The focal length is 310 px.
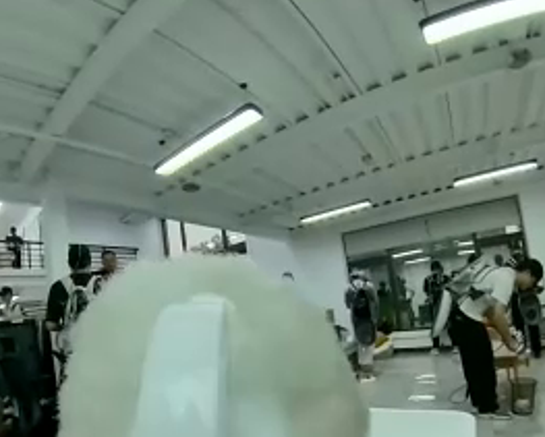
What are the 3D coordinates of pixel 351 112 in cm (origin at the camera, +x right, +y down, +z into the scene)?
(72.1, -96.5, 299.4)

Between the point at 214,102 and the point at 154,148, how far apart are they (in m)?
0.850

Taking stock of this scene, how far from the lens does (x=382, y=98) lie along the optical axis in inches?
112.16

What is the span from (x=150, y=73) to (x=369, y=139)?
2.509 metres

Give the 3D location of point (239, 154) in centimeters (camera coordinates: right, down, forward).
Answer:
(-35.2, -72.1, 360.2)

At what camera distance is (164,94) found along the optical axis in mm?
2445

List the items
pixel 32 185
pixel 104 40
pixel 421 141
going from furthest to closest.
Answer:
1. pixel 421 141
2. pixel 32 185
3. pixel 104 40

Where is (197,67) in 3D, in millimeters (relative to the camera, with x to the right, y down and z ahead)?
(-493, -1124, 2274)

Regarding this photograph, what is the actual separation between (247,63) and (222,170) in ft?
5.078

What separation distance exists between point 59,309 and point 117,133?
67.96 inches

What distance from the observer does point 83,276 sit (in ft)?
6.367

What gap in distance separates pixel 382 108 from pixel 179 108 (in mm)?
1728

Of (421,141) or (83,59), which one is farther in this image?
(421,141)

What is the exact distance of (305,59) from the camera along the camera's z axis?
243.9 centimetres

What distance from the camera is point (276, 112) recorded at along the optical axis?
120.80 inches

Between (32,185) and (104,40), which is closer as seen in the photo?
(104,40)

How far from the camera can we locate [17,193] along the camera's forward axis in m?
2.541

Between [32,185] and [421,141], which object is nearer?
[32,185]

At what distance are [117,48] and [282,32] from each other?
1.068 metres

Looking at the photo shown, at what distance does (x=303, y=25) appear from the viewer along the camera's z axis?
2121 millimetres

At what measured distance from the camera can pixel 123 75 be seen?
2117 millimetres

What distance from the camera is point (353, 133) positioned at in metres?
3.608

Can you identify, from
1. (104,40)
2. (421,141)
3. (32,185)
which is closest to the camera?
(104,40)
